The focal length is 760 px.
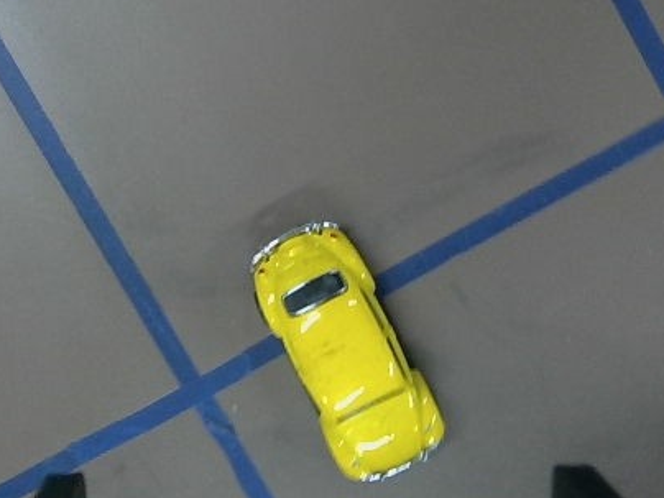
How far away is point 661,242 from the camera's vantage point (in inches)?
13.50

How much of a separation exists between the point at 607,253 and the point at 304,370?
14.0 cm

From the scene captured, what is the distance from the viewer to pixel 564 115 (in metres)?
0.332

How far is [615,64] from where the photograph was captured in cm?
33.0

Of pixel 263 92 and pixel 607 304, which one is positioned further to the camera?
pixel 607 304

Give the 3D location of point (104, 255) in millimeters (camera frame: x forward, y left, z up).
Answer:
(326, 99, -3)

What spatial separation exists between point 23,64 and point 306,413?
195 millimetres

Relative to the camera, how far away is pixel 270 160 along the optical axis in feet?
1.069

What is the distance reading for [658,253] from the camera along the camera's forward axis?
13.53 inches

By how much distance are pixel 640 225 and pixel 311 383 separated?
0.157 metres

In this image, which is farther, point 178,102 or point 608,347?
point 608,347

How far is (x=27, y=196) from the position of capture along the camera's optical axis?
1.047 ft

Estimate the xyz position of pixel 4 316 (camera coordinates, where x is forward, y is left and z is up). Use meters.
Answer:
(0.326, 0.144, -0.030)

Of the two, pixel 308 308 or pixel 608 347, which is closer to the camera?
pixel 308 308

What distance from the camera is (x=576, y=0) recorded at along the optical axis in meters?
0.324

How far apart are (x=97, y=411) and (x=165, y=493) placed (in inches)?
1.90

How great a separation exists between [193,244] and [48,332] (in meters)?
0.075

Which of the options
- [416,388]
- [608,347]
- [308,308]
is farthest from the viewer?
[608,347]

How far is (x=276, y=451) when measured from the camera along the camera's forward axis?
0.346 metres

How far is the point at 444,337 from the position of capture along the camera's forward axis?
34.4 cm

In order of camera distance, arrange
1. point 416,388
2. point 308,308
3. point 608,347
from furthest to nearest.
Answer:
point 608,347
point 416,388
point 308,308

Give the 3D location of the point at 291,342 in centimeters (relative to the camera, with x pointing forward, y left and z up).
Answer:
(31.1, 1.6, -3.8)

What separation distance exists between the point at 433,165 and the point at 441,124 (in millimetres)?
18
